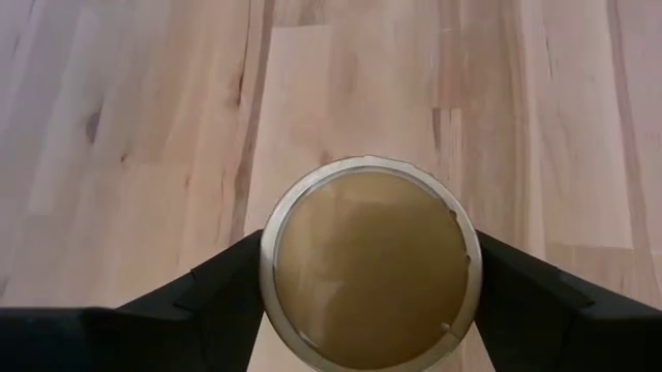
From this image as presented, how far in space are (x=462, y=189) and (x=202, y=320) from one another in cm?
17.4

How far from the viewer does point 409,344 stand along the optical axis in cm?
8.2

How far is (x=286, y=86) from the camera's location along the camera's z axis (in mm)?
236

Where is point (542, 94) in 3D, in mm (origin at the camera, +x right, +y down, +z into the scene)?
(129, -58, 205)

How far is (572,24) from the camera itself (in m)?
0.211

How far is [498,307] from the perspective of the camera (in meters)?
0.080

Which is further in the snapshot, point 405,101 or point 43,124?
point 43,124

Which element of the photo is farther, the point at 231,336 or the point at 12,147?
the point at 12,147

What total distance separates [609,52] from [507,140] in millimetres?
84

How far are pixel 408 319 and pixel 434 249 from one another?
0.75 inches

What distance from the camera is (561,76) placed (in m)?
0.205

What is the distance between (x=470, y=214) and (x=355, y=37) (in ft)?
0.471

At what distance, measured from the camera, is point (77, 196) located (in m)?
0.245

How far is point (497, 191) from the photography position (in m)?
0.196

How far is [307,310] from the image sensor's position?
0.284 feet

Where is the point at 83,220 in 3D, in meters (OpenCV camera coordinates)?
(-0.181, 0.023, 0.240)

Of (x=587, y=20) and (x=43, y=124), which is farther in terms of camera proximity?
(x=43, y=124)

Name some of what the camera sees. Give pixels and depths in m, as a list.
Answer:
- tan-lidded spice jar (369,262): 0.089 m
